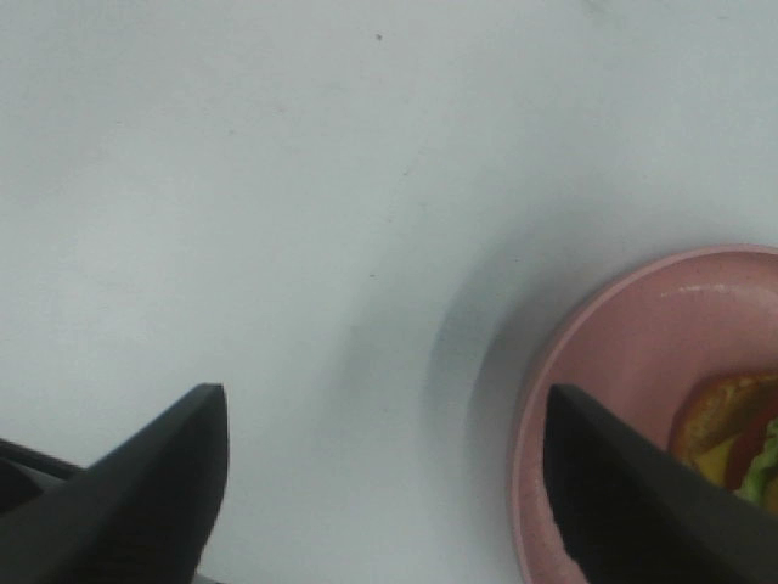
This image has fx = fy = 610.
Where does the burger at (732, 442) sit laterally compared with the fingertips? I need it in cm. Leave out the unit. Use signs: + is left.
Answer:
-13.3
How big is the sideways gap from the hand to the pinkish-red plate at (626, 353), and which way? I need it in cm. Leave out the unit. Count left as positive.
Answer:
-10.7
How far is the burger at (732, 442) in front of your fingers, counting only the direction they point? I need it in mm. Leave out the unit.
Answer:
92
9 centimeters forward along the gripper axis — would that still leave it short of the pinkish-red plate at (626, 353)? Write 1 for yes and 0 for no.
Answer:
1
